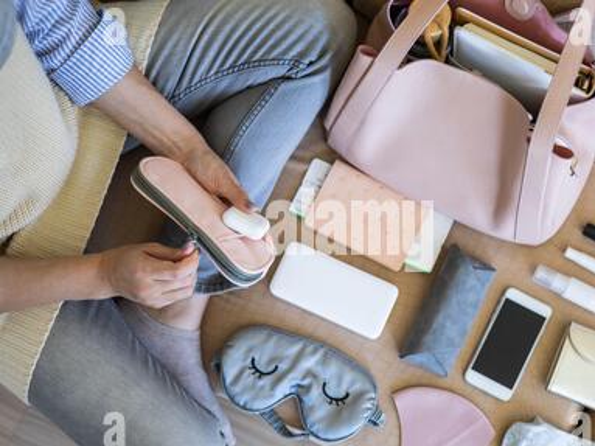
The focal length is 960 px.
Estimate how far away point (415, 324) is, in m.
1.227
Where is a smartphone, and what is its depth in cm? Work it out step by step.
Pixel: (508, 344)
Edge pixels: (487, 392), (530, 297)
Apparent size = √((530 − 487)² + (392 − 297)²) = 104 px
Physical size ≈ 13.3 cm
Distance from the camera = focal length × physical size / apparent size = 960 × 13.3 / 104 = 122.8 cm
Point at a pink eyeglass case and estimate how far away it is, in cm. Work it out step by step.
Pixel: (202, 219)
Edge pixels: (142, 162), (263, 277)
Apparent size = √((263 − 142)² + (277 − 162)²) = 167 px
Physical size ≈ 18.8 cm
Distance from the camera = focal length × physical size / apparent size = 960 × 18.8 / 167 = 108.1 cm
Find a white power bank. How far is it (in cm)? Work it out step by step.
Pixel: (334, 291)
Edge pixels: (280, 266), (389, 314)
Apparent size = √((389 − 280)² + (314 − 266)²) = 119 px
Physical size ≈ 15.3 cm
Distance from the camera = focal length × physical size / apparent size = 960 × 15.3 / 119 = 123.4 cm
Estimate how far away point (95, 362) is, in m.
1.140
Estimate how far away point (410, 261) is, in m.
1.238
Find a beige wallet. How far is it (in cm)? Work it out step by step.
Pixel: (365, 216)
Edge pixels: (320, 191), (414, 241)
Apparent size = √((414 − 320)² + (241 − 191)²) = 106 px
Physical size ≈ 13.8 cm
Distance from the camera = focal length × physical size / apparent size = 960 × 13.8 / 106 = 125.0 cm
